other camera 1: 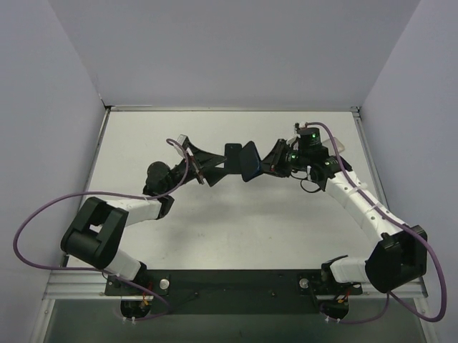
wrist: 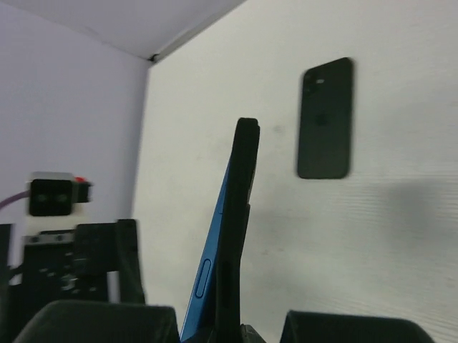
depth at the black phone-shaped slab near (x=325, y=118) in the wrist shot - 31.2 centimetres
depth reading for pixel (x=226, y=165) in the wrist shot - 44.9 centimetres
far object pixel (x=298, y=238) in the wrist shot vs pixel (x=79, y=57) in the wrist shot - pixel (x=79, y=57) in the wrist shot
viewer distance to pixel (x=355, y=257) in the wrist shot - 29.9 centimetres
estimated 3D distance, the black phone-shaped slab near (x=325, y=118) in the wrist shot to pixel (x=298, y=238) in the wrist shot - 15.0 centimetres
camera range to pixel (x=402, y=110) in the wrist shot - 25.8 centimetres
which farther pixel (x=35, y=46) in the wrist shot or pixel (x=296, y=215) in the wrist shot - pixel (x=35, y=46) in the wrist shot
